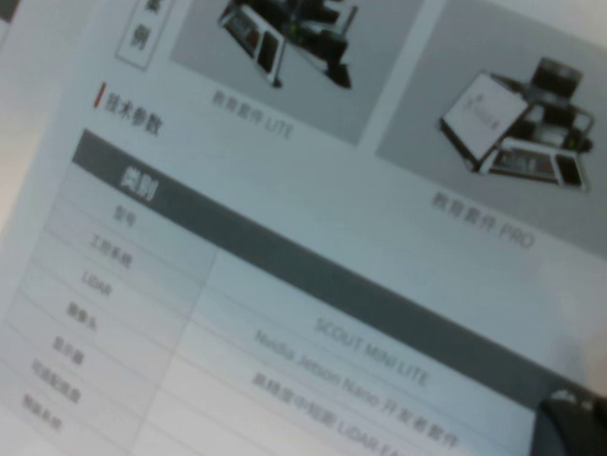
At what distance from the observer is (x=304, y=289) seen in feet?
0.439

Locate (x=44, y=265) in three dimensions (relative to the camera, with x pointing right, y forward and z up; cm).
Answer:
(-5.5, 15.7, -0.8)

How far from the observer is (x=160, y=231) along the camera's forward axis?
5.72 inches

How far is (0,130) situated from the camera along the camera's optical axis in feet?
0.542

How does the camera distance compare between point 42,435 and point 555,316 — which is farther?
point 42,435

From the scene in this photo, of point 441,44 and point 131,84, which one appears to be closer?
point 441,44

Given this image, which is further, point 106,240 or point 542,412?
point 106,240

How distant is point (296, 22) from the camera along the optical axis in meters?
0.139

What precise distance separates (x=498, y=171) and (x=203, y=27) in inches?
2.48

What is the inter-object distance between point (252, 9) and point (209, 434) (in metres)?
0.081

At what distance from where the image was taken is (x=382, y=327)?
0.129 metres

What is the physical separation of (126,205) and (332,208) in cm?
4.4

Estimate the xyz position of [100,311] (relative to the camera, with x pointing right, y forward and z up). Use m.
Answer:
(-0.041, 0.150, -0.017)

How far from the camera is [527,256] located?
0.123 metres

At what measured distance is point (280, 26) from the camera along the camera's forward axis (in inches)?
5.50

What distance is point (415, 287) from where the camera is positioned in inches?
5.03

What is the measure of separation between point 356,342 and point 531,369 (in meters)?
0.030

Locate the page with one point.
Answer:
(271, 273)
